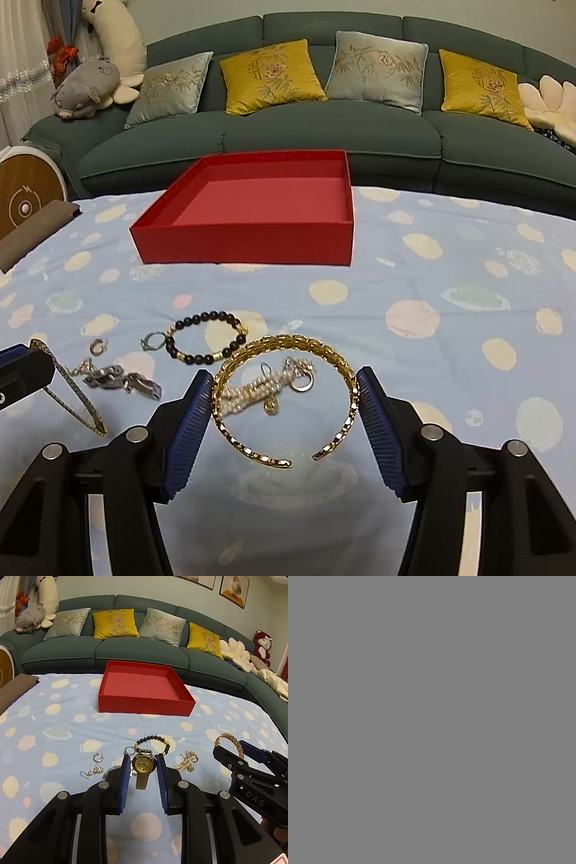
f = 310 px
1. Okay, how far behind point 518,266 does point 120,67 sit?
94.3 centimeters
2. please estimate depth for point 63,254
37.4 centimeters
3. How far is point 275,493 from where the picture was taken?
14.9 centimeters
4. Give the 3D distance separating point 275,493 and point 120,67.
198.9 centimeters
5. Checking: how far is point 268,84 from point 63,254?
106.0 centimeters
6. So how far away from us is point 486,425 in this picture?
16.2 centimeters
7. Check whether the distance from the camera to point 268,84 exceeds 80 centimeters. True or false?
True
